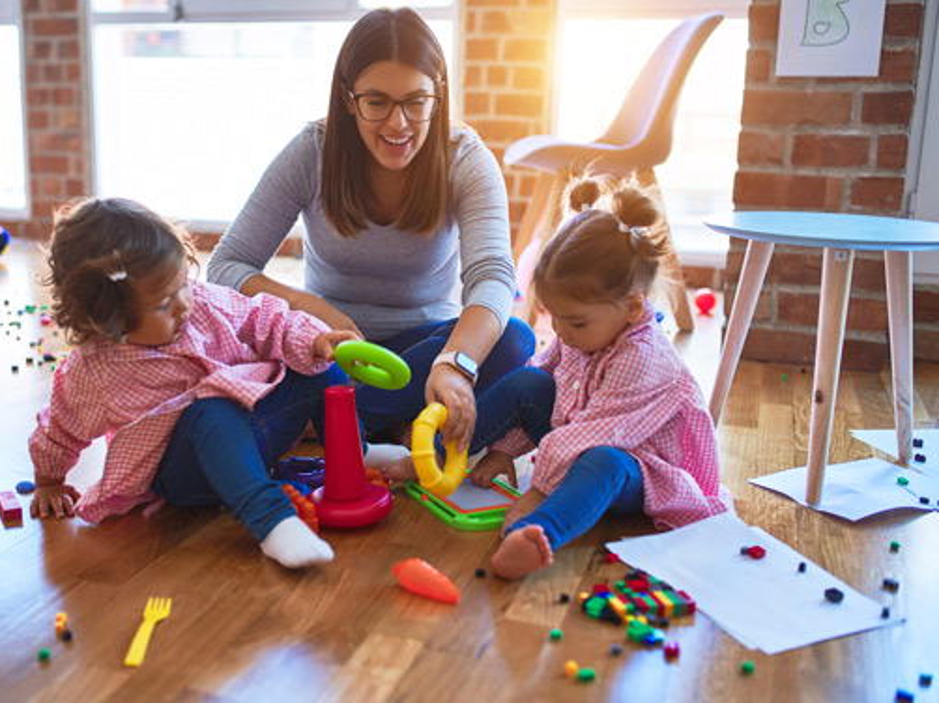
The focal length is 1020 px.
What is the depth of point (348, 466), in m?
1.499
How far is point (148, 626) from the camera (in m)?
1.212
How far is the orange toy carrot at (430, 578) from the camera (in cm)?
130.6
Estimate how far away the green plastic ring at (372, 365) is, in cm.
145.9
